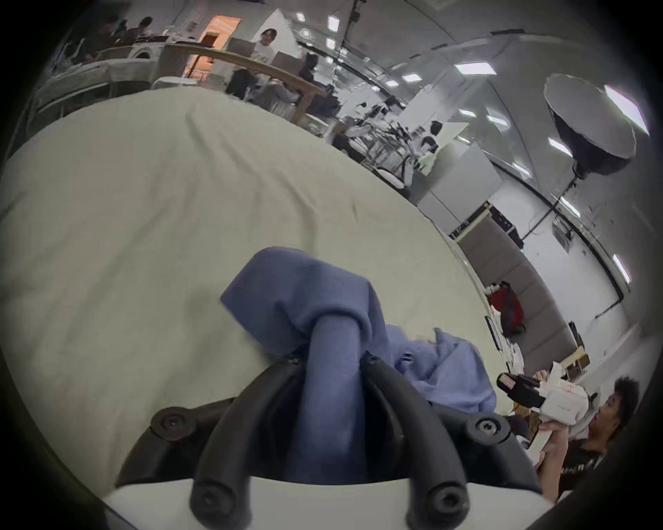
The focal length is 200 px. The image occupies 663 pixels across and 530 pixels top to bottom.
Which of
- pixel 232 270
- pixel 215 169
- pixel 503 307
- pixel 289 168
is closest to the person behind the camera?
pixel 232 270

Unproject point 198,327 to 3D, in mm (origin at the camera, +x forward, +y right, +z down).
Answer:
(133, -110, 51)

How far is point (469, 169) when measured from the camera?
246.3 centimetres

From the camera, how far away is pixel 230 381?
4.87 inches

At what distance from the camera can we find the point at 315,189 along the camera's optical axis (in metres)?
0.418

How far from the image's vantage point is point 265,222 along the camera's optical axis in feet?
0.845

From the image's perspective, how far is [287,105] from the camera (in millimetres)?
1868

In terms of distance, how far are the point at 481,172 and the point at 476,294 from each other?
2974mm

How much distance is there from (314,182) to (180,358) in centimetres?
44.0

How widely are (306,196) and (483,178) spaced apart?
142.95 inches

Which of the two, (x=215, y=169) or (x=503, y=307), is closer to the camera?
(x=215, y=169)

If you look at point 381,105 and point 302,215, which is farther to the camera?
point 381,105

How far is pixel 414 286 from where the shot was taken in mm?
403

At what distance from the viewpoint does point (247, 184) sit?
0.288 meters

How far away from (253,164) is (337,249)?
0.806ft

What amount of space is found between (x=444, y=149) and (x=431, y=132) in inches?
34.95

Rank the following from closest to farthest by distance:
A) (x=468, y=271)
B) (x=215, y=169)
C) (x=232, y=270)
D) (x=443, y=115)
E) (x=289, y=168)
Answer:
(x=232, y=270) < (x=215, y=169) < (x=289, y=168) < (x=468, y=271) < (x=443, y=115)

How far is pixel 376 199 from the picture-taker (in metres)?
0.679

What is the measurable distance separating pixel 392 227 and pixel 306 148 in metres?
0.419

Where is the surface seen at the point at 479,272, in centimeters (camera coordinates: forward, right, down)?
(105.1, 96.0, 4.2)

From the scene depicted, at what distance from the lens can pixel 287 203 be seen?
31.9 centimetres

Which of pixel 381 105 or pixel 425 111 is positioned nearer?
pixel 381 105

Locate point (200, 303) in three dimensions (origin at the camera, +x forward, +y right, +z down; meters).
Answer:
(0.145, -0.116, 0.034)
